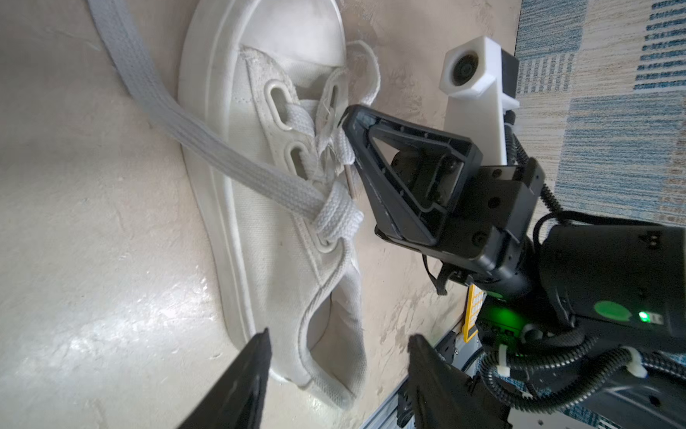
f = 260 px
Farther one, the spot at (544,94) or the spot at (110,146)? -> The spot at (544,94)
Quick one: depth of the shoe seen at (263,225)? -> Approximately 136 mm
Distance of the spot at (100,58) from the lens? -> Approximately 116 mm
